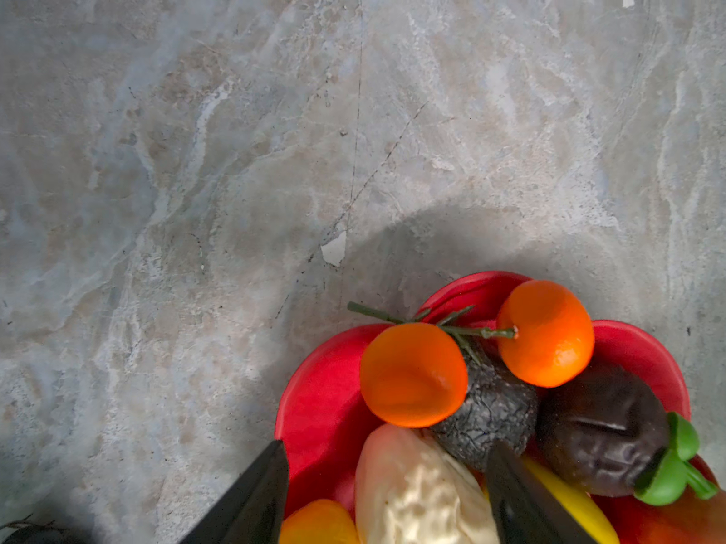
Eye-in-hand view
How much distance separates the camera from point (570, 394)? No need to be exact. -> 140 mm
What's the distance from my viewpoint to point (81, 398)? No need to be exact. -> 199 mm
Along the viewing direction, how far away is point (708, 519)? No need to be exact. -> 124 mm
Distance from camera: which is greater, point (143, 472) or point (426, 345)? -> point (143, 472)
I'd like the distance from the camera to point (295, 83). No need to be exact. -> 191 mm
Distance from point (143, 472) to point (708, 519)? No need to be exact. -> 303 mm
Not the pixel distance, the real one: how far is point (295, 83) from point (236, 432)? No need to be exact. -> 205 mm
